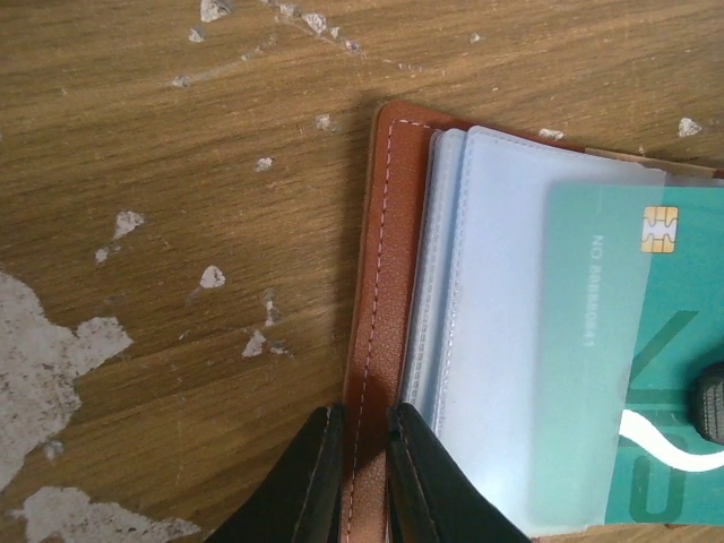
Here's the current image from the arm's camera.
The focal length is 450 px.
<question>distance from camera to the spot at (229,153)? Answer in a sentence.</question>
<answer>Seen from the camera, the spot at (229,153) lies at a depth of 3.4 inches.</answer>
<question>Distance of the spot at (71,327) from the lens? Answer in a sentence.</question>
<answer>The camera is separated from the spot at (71,327) by 3.1 inches.</answer>
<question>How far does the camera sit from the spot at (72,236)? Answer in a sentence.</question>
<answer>The spot at (72,236) has a depth from the camera of 3.1 inches.</answer>
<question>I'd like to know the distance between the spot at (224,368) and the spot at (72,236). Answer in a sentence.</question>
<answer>Going straight from the spot at (224,368) to the spot at (72,236) covers 1.4 inches.</answer>
